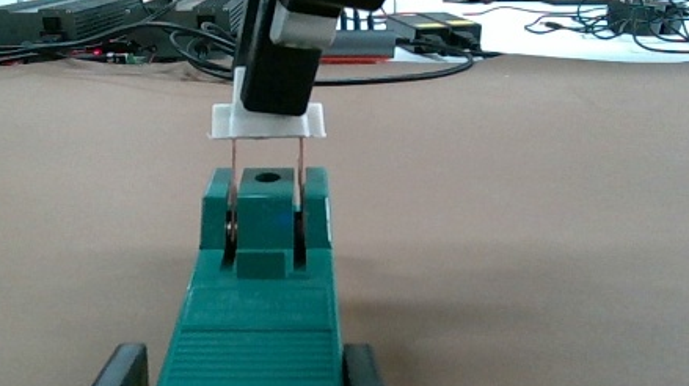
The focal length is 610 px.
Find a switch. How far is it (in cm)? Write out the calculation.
Pixel: (255, 338)
Edge pixels: (171, 340), (340, 331)
Size in pixels = sqrt((340 - 171)^2 + (340 - 331)^2) = 169 px
True size: about 4.3 cm
Distance = focal length * true size / size in pixels = 610 * 4.3 / 169 = 15.5 cm
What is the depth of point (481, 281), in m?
0.232
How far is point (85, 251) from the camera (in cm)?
26.2
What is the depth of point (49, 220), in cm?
29.2
